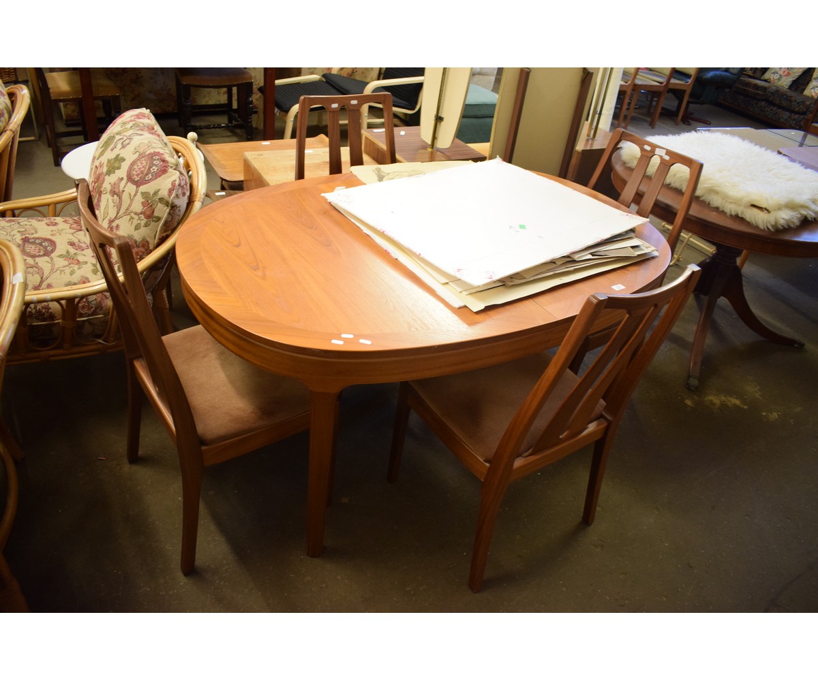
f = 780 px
The oval dining table at (356, 308) measures 1.01 meters across.
The length of the stack of paper is about 1.01 meters.
Measured across, the table leg at (320, 466) comes to 0.06 meters.
